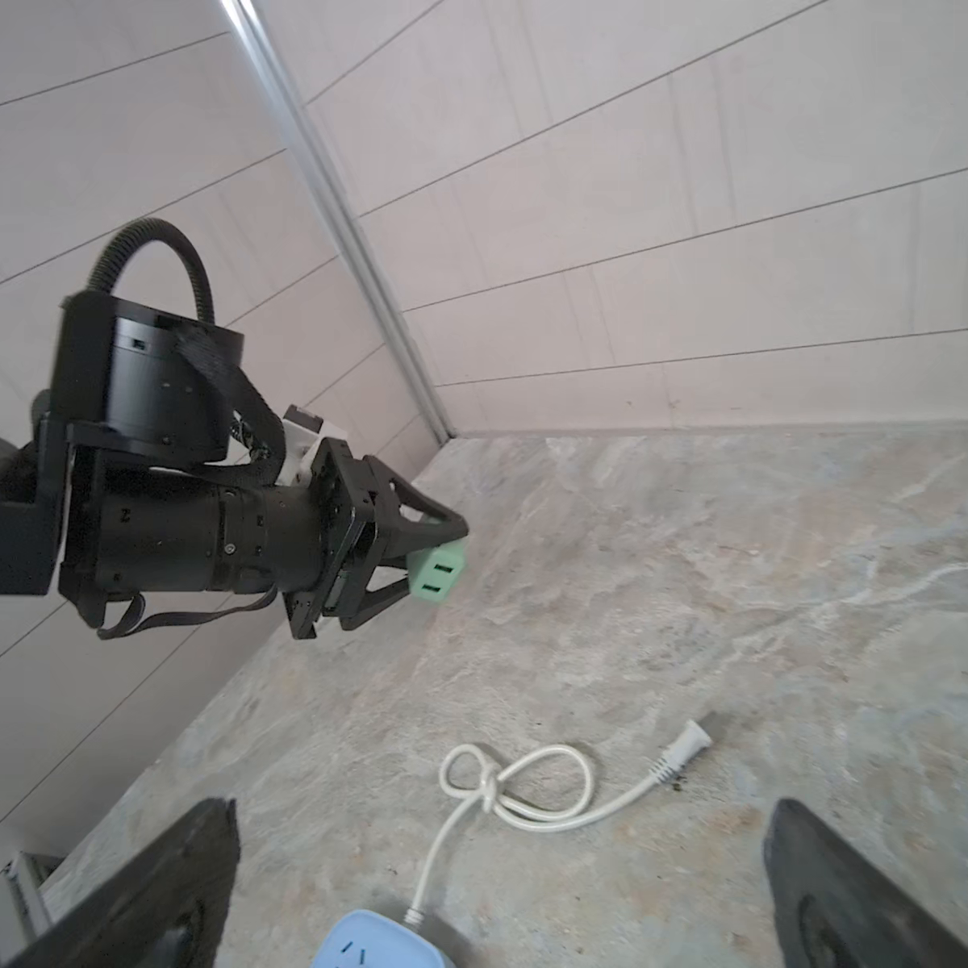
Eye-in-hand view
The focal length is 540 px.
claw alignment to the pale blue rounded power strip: Left 3 inches, then down 11 inches
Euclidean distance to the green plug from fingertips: 9 inches
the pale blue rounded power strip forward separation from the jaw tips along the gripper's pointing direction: 5 inches
